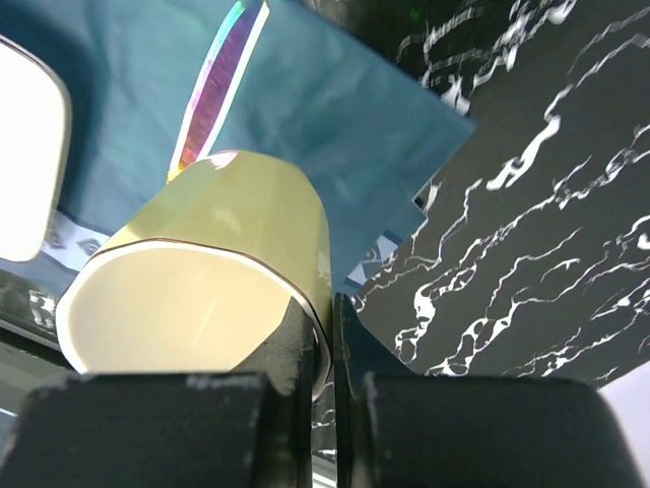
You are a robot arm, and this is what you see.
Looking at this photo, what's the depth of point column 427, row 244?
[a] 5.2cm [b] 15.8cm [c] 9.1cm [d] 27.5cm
[d] 27.5cm
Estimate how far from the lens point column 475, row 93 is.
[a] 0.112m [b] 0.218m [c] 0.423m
[b] 0.218m
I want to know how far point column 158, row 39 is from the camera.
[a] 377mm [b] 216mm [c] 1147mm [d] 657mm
[b] 216mm
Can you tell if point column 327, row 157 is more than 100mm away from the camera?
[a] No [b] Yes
[b] Yes
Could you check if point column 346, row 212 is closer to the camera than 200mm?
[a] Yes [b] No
[b] No
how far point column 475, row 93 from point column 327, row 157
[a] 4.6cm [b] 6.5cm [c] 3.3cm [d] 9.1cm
[d] 9.1cm
